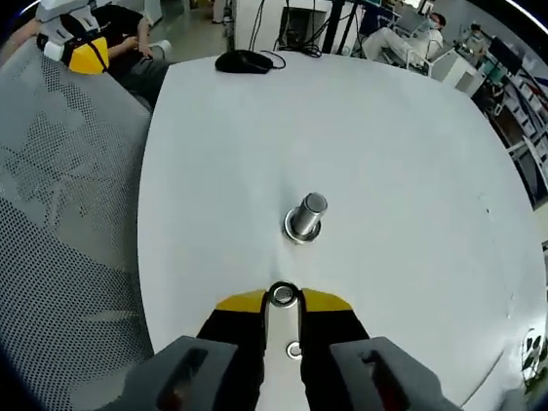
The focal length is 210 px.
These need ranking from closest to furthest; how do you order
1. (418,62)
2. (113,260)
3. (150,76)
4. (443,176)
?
(113,260), (443,176), (150,76), (418,62)

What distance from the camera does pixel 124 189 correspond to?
0.225 metres

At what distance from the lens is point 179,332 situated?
0.159 meters

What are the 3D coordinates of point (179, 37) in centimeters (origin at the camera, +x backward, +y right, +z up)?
(-219.0, -149.4, 265.9)

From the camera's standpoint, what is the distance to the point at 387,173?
0.846 feet

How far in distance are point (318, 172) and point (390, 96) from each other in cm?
30.3

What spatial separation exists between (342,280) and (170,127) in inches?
12.09

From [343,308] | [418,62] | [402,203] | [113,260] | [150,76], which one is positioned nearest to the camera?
[343,308]

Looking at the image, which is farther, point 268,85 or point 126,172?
point 268,85

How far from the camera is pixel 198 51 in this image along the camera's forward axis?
1.912 m

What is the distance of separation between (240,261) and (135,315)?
0.154m

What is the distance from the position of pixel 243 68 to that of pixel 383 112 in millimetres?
278

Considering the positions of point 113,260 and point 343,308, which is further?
point 113,260

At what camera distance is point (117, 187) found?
21.3cm

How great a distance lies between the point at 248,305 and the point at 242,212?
0.451 feet

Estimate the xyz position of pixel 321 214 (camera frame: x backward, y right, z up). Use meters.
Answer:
(-0.156, 0.036, -0.007)

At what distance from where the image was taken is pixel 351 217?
0.225 metres

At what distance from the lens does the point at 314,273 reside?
0.196 metres

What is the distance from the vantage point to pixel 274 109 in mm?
291

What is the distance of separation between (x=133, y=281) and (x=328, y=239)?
23.9 cm

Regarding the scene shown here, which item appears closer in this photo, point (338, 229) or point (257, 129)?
point (338, 229)

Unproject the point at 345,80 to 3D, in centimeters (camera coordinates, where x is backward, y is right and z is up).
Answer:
(-35.7, 15.1, 26.3)

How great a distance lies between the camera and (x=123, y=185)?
0.223 meters
